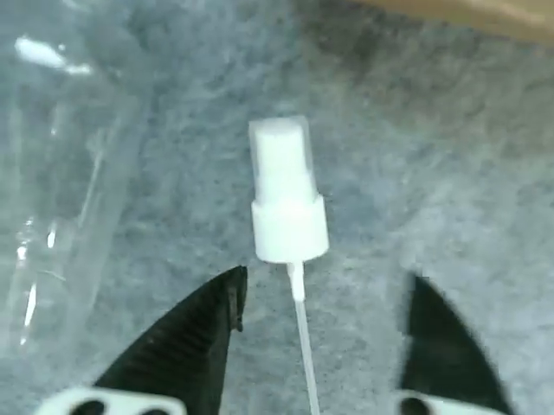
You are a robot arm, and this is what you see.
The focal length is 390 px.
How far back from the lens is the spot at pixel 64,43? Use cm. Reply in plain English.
The spot at pixel 64,43 appears at a camera distance of 11.5 centimeters.
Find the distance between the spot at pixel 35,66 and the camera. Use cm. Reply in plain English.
The distance from the camera to the spot at pixel 35,66 is 11.7 centimeters.
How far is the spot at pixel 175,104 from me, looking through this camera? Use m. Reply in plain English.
From where the picture was taken, the spot at pixel 175,104 is about 0.119 meters away.
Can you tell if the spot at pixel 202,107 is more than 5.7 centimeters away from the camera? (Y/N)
Y
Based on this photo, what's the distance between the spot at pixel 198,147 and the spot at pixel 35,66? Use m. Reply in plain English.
The estimated distance from the spot at pixel 35,66 to the spot at pixel 198,147 is 0.054 meters.
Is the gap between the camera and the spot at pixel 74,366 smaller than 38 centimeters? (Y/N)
Y
